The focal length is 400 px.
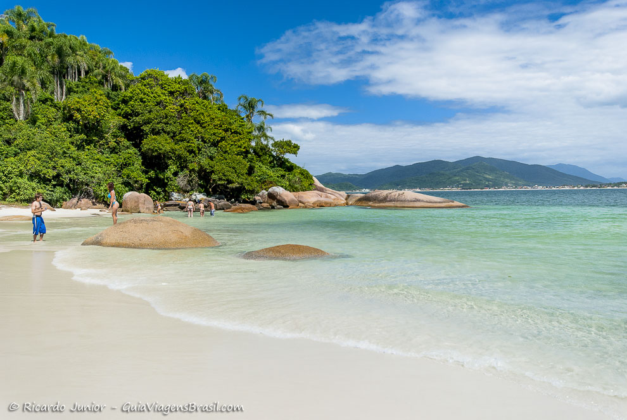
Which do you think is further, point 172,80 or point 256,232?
point 172,80

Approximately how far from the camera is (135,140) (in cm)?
3909

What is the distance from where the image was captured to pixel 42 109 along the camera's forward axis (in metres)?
37.0

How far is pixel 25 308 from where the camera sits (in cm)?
506

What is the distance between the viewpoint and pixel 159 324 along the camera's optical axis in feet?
14.7

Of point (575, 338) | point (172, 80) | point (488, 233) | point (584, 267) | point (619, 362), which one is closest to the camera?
point (619, 362)

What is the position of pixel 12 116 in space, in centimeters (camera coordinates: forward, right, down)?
(3684, -2761, -854)

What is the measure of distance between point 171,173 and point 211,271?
31.8m

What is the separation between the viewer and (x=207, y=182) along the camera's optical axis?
39688 mm

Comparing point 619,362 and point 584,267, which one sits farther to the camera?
point 584,267

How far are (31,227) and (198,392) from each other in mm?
18153

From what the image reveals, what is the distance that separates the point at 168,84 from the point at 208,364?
42.2m

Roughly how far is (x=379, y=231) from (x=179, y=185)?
2646 centimetres

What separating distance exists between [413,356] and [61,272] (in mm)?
6777

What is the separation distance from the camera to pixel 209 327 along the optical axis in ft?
14.5

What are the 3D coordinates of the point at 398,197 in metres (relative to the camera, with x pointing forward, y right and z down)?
(39.94, 8.47, -1.26)

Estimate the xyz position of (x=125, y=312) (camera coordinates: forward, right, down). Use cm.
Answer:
(491, -230, 125)

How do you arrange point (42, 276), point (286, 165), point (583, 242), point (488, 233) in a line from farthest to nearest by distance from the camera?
point (286, 165) > point (488, 233) > point (583, 242) > point (42, 276)

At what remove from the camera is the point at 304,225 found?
65.6 feet

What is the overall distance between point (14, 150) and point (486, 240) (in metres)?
30.9

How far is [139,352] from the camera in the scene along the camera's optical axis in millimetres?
3609

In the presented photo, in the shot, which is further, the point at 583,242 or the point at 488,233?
the point at 488,233

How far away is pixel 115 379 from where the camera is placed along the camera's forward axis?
3.05 m
